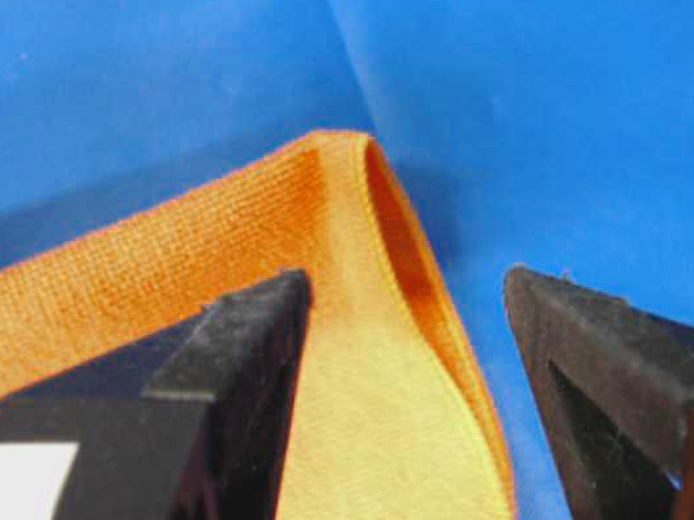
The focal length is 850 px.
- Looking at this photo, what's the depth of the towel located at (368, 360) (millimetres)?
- 246 millimetres
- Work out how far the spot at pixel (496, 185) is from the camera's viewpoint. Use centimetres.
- 26.4 centimetres
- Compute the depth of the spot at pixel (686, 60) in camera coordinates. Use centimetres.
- 27.8 centimetres
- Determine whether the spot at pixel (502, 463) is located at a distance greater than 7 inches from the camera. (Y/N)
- Y
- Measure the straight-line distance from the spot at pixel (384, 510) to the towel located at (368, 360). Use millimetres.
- 42 millimetres
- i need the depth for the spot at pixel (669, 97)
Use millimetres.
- 275 millimetres
